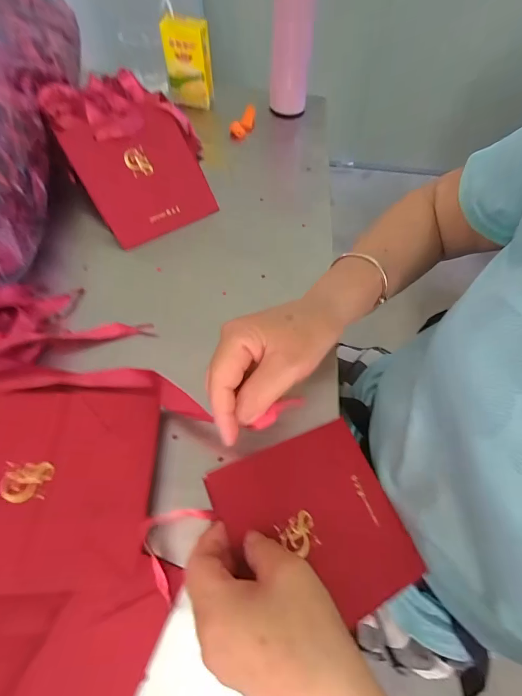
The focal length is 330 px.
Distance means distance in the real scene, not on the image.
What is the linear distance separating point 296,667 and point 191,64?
0.729m

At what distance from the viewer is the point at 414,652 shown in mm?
349

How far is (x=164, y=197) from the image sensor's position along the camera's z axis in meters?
0.444

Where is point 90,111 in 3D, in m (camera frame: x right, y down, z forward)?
(-0.201, -0.281, 0.406)

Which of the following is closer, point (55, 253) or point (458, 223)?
point (458, 223)

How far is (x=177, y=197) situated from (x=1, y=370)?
11.30 inches

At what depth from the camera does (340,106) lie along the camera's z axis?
669 millimetres

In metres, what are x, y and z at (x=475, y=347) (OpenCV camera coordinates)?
(0.140, 0.000, 0.204)

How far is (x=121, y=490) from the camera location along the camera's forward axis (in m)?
0.269

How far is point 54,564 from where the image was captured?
236 mm

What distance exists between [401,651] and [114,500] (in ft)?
1.172

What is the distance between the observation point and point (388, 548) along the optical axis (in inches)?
10.33

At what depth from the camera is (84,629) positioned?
0.228 meters

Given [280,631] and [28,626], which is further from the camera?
[28,626]

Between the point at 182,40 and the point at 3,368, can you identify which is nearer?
the point at 3,368

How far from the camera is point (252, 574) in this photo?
0.205 meters

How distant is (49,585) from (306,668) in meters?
0.180

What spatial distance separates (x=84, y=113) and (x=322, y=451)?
0.483 m

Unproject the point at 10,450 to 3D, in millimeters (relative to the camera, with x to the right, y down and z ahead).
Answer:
(-199, 83, 277)

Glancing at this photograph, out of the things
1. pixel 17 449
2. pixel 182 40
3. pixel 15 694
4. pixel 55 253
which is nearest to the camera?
pixel 15 694

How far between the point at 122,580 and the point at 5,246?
333 mm

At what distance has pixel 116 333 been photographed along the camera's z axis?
36.0 centimetres

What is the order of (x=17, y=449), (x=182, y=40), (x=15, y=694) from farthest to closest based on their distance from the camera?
(x=182, y=40) > (x=17, y=449) > (x=15, y=694)
